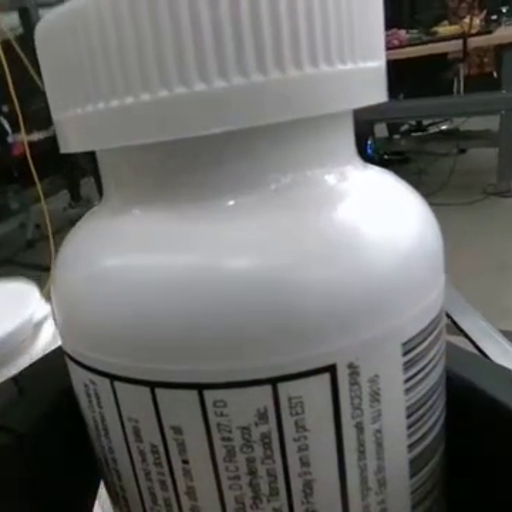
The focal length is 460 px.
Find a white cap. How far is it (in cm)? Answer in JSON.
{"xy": [222, 71], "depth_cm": 5.3}
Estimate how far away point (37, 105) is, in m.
2.858
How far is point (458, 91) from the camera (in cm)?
265.3
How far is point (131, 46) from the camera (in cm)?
5.4
